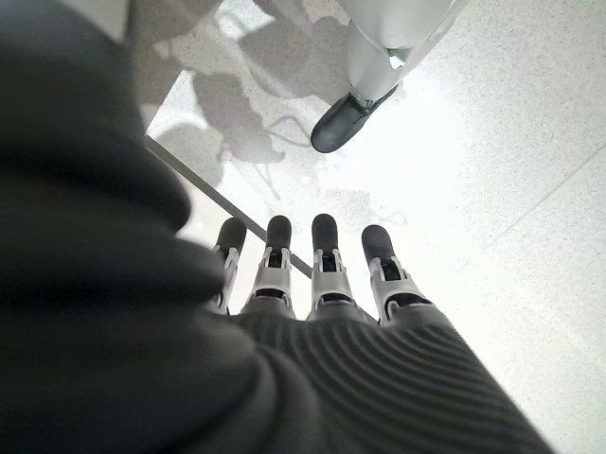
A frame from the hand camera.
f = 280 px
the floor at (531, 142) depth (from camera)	46.1 cm
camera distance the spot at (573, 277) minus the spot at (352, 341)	42.1 cm
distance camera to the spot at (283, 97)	50.3 cm
